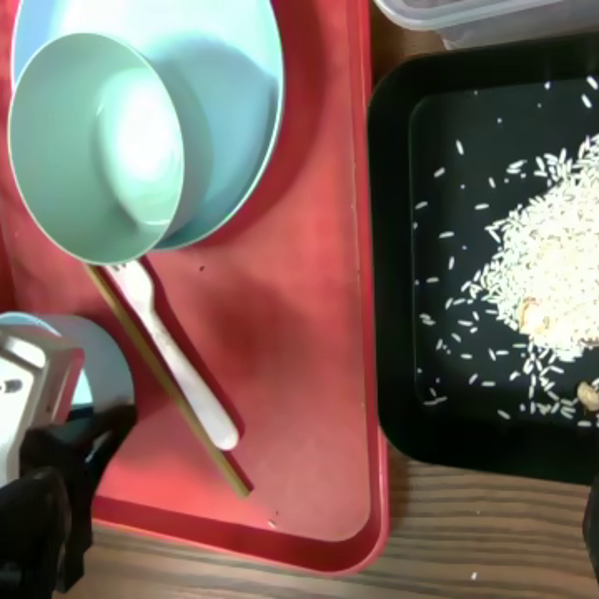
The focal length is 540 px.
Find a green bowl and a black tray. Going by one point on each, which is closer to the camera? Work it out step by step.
Green bowl: at (95, 138), depth ≈ 33.1 cm
Black tray: at (440, 100), depth ≈ 25.8 cm
Depths: 25.8 < 33.1
Closer to the camera: black tray
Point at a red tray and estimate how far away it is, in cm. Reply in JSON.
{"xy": [267, 290], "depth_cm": 31.6}
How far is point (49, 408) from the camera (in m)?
0.25
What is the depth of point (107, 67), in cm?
30.1
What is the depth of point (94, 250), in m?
0.31
